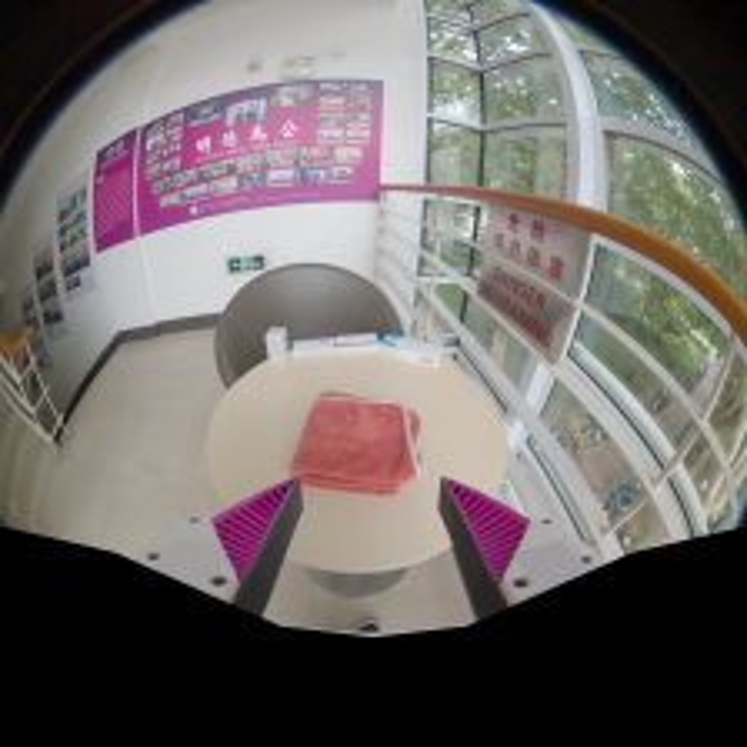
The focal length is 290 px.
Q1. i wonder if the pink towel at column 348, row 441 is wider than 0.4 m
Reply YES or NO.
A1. NO

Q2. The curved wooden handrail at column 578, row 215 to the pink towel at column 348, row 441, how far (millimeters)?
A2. 594 mm

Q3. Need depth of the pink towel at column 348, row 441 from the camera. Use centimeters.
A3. 45.4 cm

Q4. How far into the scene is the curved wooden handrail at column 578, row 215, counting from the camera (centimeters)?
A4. 38.3 cm

